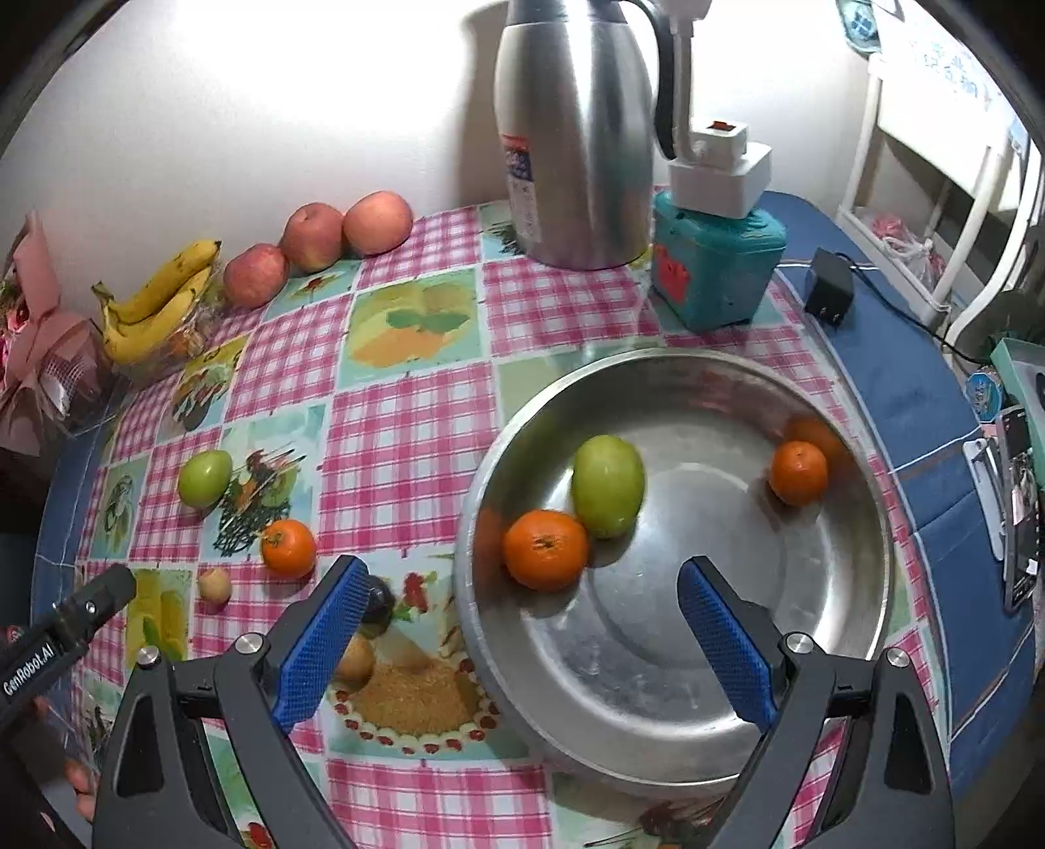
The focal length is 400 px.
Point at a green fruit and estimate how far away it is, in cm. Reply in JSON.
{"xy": [607, 484], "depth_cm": 18.3}
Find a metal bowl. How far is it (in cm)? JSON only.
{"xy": [652, 685], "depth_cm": 16.5}
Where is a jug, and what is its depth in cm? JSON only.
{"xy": [575, 130], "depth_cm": 21.3}
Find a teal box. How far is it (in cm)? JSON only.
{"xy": [715, 274], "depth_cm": 21.7}
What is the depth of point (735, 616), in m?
0.08
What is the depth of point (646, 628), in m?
0.18
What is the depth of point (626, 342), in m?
0.27
